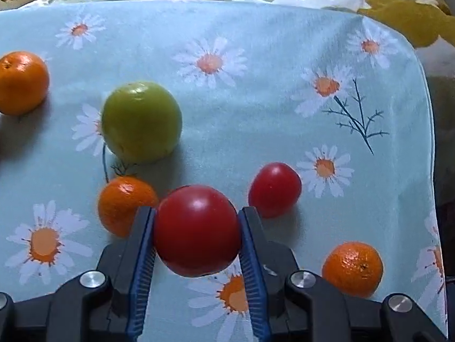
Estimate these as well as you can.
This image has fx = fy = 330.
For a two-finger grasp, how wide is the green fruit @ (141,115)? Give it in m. 0.052
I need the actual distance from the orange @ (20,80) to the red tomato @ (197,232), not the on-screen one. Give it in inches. 8.2
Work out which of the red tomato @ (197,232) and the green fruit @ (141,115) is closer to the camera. red tomato
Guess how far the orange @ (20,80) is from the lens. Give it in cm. 23.5
